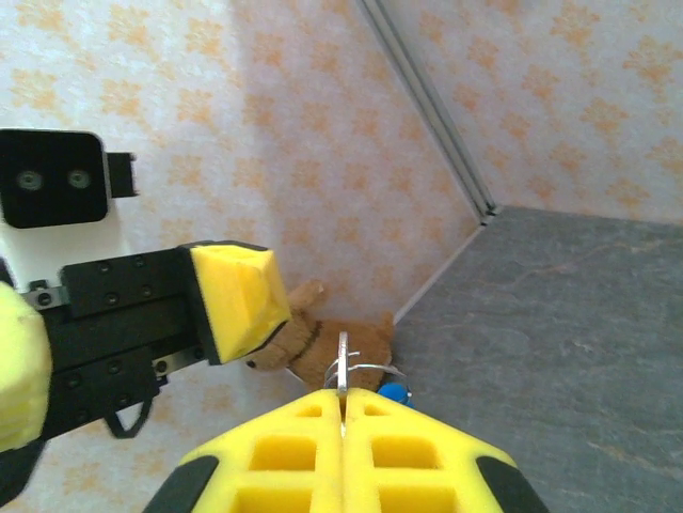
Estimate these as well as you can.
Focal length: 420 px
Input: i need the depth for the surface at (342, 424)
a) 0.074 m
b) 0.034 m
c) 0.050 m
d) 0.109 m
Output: a
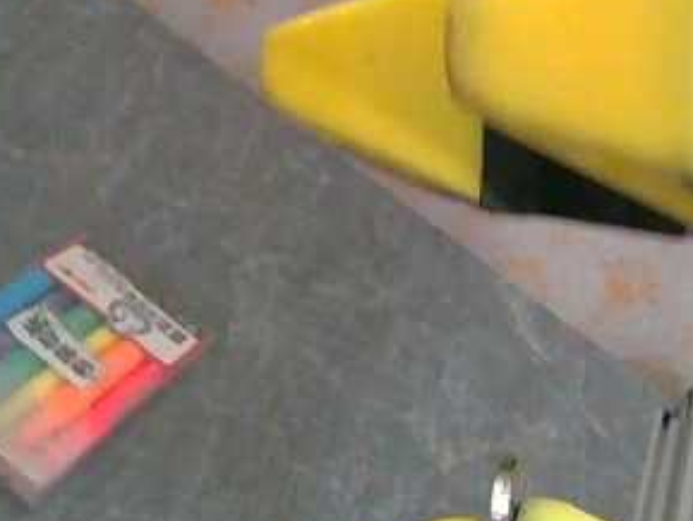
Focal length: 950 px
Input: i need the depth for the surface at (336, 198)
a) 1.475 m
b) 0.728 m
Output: b
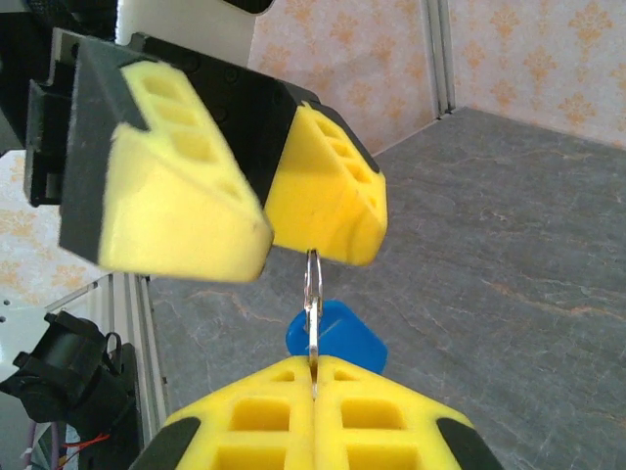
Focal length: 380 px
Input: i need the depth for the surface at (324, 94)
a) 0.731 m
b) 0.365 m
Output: a
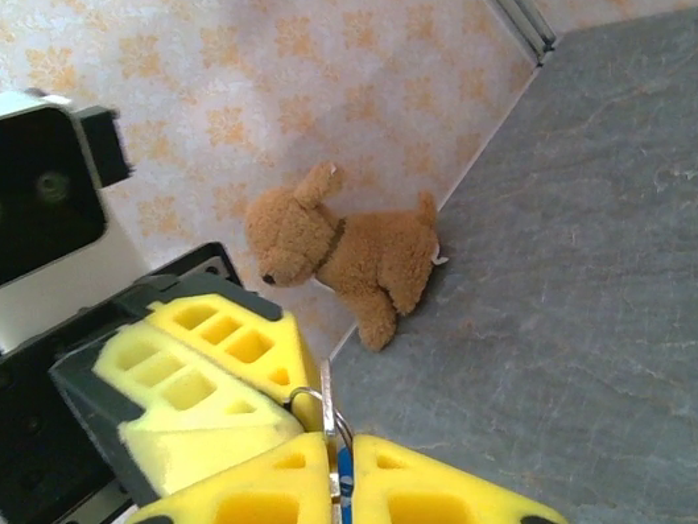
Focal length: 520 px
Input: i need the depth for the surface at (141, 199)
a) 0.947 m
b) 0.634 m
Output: b
